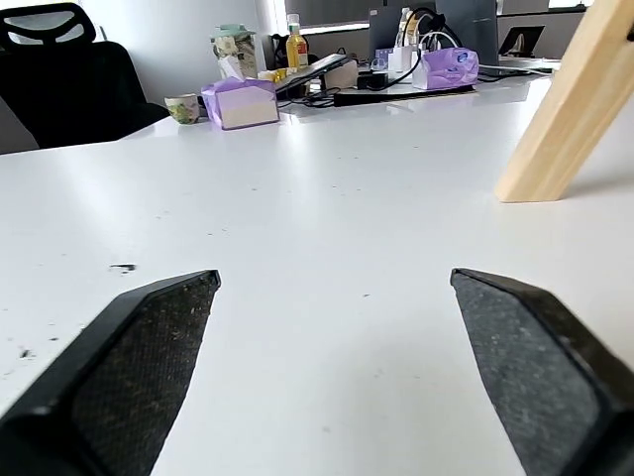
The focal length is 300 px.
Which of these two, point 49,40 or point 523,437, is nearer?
point 523,437

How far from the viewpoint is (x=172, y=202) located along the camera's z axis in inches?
10.71

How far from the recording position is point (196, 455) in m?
0.09

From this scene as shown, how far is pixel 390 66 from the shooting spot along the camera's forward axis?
0.84 metres

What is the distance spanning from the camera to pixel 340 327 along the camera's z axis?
0.14m

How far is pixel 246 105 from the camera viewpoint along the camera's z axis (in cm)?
49.9

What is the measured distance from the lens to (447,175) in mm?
284

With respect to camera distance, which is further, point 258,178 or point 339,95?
point 339,95

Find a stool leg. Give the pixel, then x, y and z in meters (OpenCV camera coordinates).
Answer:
(570,114), at (0.145, -0.085, 0.178)

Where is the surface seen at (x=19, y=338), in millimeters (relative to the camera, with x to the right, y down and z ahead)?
(-149, 39, 144)

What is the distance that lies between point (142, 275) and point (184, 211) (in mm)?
88

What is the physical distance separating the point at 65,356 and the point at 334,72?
88.3cm

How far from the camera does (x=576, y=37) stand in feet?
0.53

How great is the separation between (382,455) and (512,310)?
0.06 m

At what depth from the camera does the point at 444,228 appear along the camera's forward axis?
20.1cm

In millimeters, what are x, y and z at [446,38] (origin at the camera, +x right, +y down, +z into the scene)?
(318, -578, 794)

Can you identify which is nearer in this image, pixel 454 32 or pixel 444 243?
pixel 444 243

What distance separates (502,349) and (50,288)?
0.752 ft
